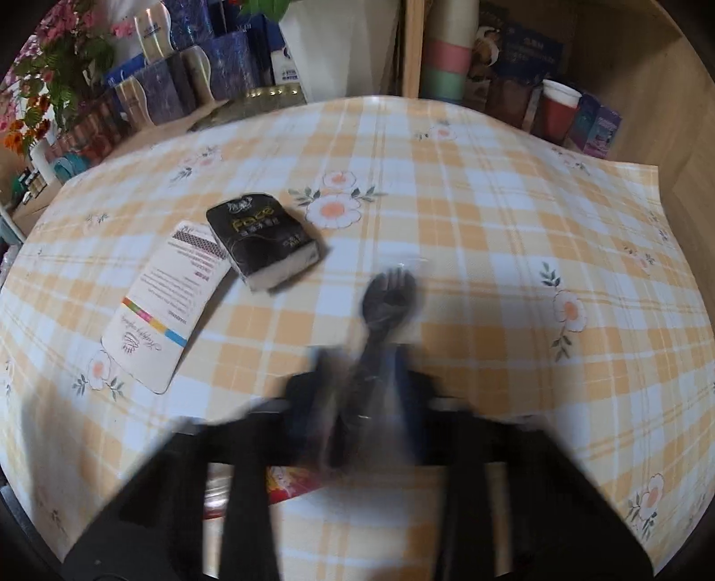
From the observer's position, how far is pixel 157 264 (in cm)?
15.0

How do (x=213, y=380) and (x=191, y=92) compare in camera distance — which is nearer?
(x=213, y=380)

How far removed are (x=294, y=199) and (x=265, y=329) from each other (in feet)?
0.35

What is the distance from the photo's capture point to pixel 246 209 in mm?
155

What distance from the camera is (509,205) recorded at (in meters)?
0.19

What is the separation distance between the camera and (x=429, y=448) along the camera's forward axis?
0.238 feet

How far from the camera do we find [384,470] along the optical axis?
0.332 ft

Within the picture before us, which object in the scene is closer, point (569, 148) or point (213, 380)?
point (213, 380)

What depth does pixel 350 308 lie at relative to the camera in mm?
147

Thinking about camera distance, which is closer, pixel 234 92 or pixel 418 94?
pixel 418 94

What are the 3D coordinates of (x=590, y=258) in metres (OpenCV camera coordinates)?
(0.191, -0.023, 0.166)

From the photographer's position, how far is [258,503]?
0.140ft

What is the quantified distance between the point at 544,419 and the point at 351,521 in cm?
10.8

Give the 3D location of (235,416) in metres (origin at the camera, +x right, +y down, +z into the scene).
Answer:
(-0.060, 0.064, 0.114)

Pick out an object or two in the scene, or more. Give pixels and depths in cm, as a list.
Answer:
- black plastic spoon (387, 291): 15.1 cm
- checked tablecloth (492, 215): 18.7 cm
- red snack packet (286, 485): 9.0 cm
- black tissue pack (264, 242): 14.4 cm
- white printed card (166, 309): 13.3 cm

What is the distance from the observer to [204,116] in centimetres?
39.0

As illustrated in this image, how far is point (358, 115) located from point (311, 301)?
248 millimetres

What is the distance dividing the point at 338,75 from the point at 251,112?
0.20 metres
